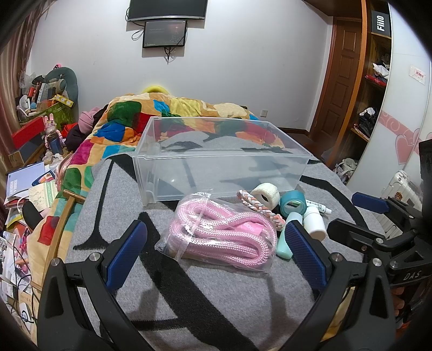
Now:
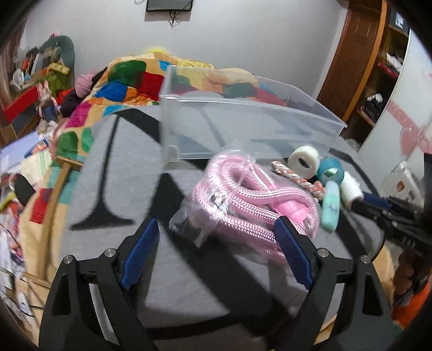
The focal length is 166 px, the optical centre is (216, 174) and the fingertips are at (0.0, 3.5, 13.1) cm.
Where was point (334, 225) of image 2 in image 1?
[289, 254]
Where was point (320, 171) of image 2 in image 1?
[282, 202]
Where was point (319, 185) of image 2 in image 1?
[279, 216]
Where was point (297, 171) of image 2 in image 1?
[260, 201]
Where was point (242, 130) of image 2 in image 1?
[212, 173]
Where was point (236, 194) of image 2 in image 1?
[200, 224]
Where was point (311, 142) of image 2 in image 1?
[285, 174]
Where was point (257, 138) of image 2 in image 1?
[226, 179]
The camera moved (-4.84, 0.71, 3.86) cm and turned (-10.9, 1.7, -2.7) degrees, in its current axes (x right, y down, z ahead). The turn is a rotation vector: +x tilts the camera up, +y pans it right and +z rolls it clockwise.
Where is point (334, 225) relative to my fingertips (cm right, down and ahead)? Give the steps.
Match in image 1: (289, 254)
Lens distortion: too large to triangulate
Estimated depth ≈ 13.3 cm
Right of the camera ≈ 12.1 cm
Down from the camera ≈ 5.2 cm
Offset = (right, down, depth) - fingertips = (12.1, 5.2, 13.3) - (0.0, 3.5, 13.1) = (12.1, 1.7, 0.2) cm
If I closed now, would that point be between the fingertips? no
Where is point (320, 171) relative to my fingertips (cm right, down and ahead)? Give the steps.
Match in image 1: (282, 202)
Lens distortion: too large to triangulate
Estimated depth ≈ 17.9 cm
Right of the camera ≈ 13.1 cm
Down from the camera ≈ -0.4 cm
Offset = (right, down, depth) - fingertips = (13.1, -0.4, 17.9) - (0.0, 3.5, 13.1) = (13.1, -3.9, 4.8) cm
If I closed now, would that point be between the fingertips? no
